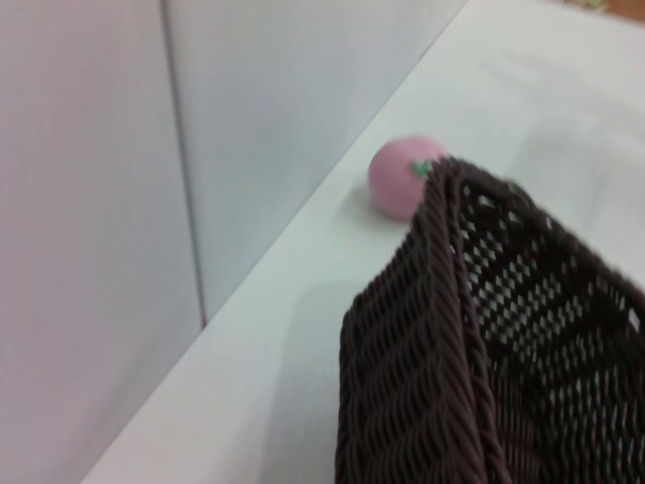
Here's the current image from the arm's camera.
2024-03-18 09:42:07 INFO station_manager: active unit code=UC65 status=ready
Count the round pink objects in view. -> There is one round pink object.
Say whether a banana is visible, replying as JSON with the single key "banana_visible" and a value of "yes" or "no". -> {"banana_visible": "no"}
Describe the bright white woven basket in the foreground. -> The basket is dark brown, not white.
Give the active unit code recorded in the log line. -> The active unit code is UC65.
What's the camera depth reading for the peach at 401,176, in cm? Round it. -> 47
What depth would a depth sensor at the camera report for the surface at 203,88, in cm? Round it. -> 31
